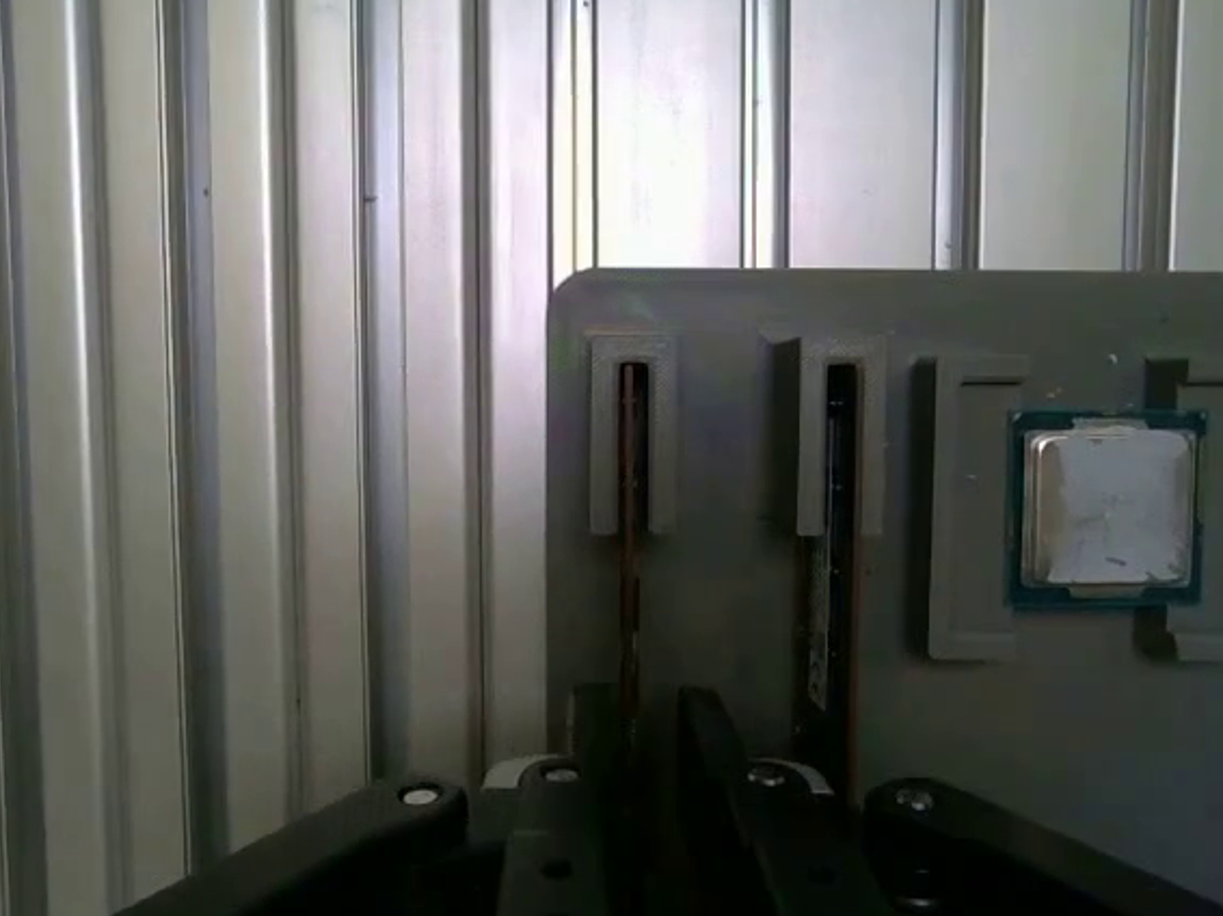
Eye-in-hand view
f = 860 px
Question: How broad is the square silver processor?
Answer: roughly 0.032 m

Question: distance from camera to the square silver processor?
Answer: Approximately 0.155 m.

